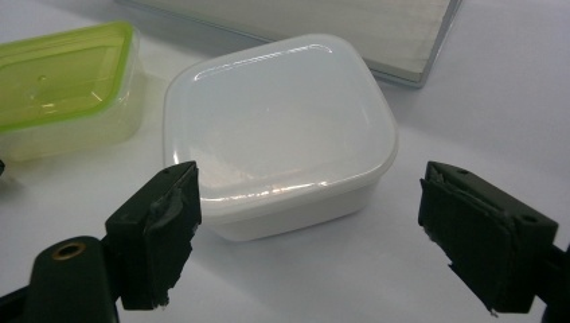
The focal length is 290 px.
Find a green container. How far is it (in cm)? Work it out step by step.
Pixel: (59, 81)
Endpoints: (56, 34), (79, 150)
Apparent span = √((79 - 56)² + (150 - 34)²) = 118 px
Physical span ≈ 10.7 cm
Depth = focal length · physical span / apparent span = 290 · 10.7 / 118 = 26.3 cm
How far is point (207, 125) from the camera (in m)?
0.166
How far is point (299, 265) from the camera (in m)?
0.186
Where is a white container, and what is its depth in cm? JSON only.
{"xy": [278, 115], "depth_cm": 16.4}
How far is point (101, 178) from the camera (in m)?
0.238
